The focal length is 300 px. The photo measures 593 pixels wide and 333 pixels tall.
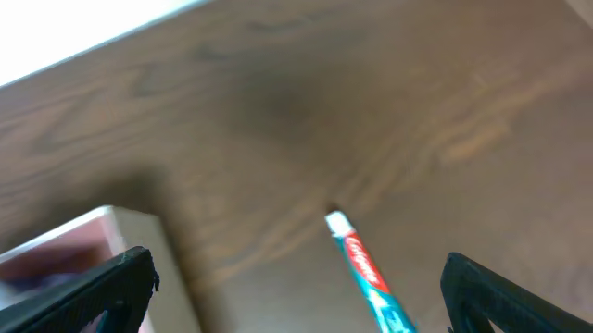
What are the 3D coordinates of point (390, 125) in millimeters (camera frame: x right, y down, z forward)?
(115, -47, 357)

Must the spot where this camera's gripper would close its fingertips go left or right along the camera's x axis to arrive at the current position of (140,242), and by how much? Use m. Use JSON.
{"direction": "left", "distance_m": 0.139}

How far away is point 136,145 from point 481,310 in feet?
1.233

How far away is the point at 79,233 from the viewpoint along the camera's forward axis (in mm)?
267

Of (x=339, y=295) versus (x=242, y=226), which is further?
(x=242, y=226)

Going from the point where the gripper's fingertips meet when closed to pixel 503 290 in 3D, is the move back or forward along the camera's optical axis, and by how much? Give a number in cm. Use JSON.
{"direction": "back", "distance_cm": 2.8}

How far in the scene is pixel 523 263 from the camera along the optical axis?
0.310 metres

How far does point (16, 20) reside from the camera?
12.95 inches

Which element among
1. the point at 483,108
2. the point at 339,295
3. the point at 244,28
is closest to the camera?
the point at 339,295

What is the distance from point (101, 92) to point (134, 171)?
122mm

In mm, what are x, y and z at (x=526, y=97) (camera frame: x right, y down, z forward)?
(282, -82, 361)

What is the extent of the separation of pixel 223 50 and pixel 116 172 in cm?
20.3

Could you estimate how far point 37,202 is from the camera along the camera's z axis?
0.345 meters

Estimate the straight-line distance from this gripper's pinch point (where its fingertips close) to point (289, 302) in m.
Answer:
0.238

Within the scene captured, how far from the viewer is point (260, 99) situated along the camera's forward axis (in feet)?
1.222

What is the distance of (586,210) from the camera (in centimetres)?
32.3

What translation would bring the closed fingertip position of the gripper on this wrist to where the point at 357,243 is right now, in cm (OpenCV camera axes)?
(6.4, 4.4, 20.8)

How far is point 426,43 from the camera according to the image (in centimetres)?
38.6

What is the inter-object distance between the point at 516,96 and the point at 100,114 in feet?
1.684

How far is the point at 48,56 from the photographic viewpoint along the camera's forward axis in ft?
1.255

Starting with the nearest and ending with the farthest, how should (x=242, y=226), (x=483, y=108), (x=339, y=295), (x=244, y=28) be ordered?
(x=339, y=295) < (x=242, y=226) < (x=483, y=108) < (x=244, y=28)

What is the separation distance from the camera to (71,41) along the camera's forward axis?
378 millimetres

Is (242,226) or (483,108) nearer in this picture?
(242,226)

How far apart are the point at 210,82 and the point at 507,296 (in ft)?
1.230

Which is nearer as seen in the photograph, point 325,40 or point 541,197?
point 541,197

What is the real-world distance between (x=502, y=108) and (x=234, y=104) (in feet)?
1.063

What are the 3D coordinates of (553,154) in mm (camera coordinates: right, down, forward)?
(297, -12, 340)
